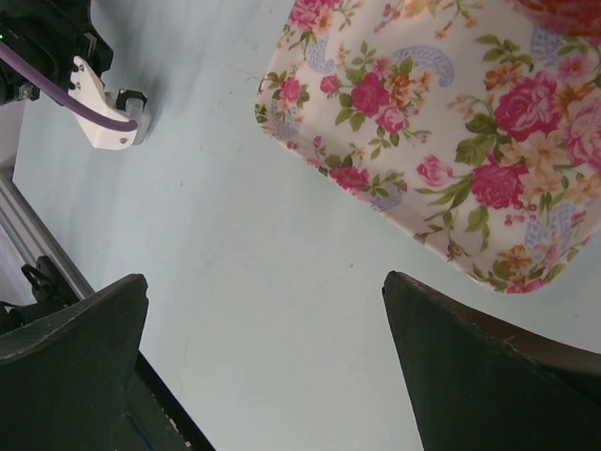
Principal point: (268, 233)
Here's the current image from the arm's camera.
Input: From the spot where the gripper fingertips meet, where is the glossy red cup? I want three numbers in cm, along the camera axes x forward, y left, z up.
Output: 0.2, -11.2, 10.1
